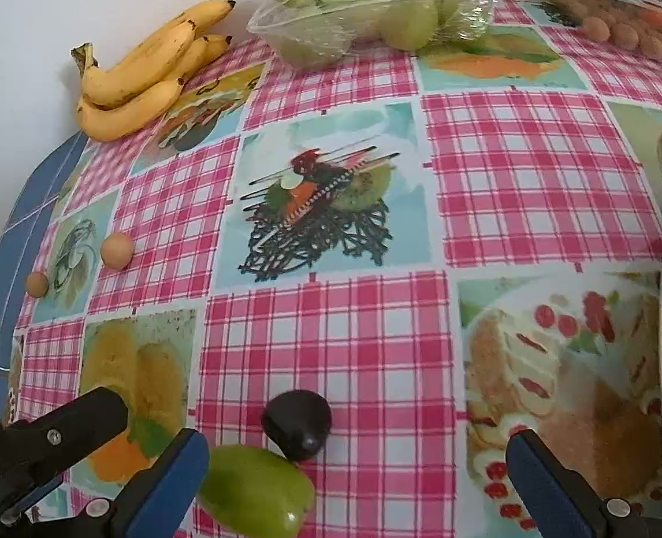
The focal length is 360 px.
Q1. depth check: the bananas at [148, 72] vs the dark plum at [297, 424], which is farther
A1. bananas

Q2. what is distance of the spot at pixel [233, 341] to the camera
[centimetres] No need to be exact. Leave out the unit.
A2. 17

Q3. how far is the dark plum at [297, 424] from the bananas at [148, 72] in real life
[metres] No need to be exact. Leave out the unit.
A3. 0.35

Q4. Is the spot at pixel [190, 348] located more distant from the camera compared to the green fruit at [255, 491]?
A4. yes

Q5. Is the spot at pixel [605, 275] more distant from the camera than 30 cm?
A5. no

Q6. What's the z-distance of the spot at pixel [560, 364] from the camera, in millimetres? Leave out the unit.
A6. 116

